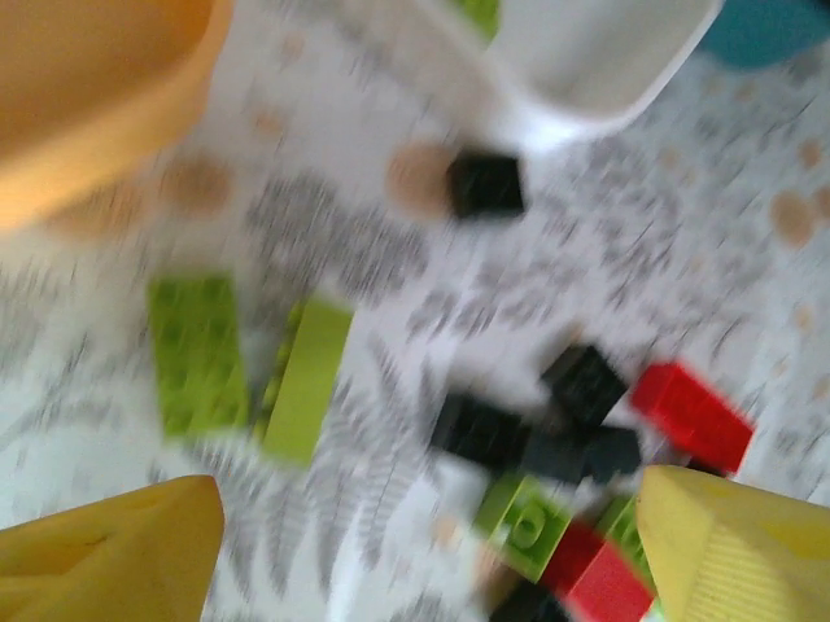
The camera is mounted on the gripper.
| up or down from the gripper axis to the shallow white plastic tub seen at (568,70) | up |
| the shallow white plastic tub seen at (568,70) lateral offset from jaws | 8 cm right |
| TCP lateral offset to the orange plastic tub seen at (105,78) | 13 cm left |
